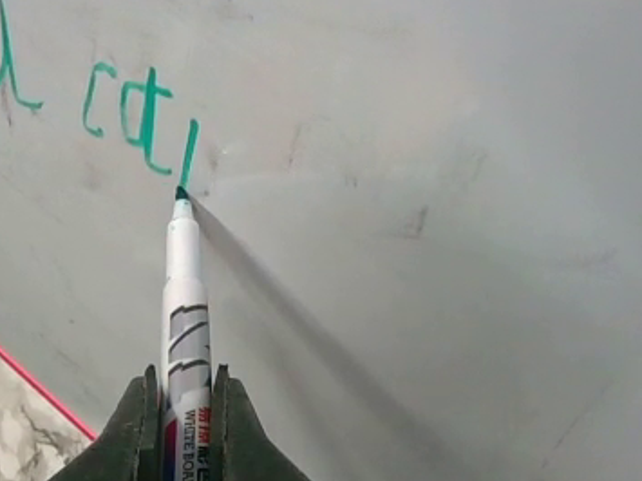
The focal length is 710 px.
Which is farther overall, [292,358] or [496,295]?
[292,358]

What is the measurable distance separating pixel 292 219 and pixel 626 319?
0.234 feet

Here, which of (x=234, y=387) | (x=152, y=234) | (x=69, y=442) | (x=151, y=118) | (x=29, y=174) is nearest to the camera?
(x=234, y=387)

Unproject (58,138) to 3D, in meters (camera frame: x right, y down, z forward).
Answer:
(-0.078, -0.031, 0.206)

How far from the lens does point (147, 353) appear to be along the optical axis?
0.238m

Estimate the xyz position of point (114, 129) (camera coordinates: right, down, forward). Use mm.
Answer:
(-55, -30, 187)

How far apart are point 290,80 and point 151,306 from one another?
0.104 meters

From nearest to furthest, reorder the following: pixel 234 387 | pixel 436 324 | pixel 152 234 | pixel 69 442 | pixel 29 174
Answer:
pixel 234 387
pixel 436 324
pixel 152 234
pixel 29 174
pixel 69 442

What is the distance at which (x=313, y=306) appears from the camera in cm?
17.5

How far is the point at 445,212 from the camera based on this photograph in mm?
139

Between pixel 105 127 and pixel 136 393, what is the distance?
0.292 ft

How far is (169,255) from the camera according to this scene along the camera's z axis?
0.159m

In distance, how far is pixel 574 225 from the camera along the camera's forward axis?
12.6 centimetres

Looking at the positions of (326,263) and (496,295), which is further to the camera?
(326,263)

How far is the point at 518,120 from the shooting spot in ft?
0.402

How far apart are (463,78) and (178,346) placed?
0.071 metres

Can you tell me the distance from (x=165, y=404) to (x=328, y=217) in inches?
2.18

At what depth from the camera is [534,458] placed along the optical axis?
0.156m

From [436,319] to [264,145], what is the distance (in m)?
0.053

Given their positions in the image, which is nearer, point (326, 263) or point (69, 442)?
point (326, 263)

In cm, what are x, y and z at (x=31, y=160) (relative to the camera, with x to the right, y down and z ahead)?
(-9.3, -2.6, 22.1)

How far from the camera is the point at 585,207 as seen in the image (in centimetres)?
12.3

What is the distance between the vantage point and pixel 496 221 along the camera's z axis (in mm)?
134
